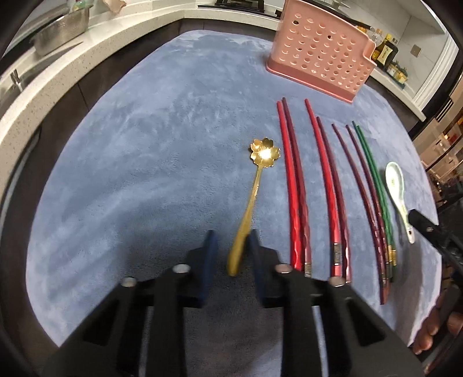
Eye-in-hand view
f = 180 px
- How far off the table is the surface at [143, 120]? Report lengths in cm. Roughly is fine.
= 0
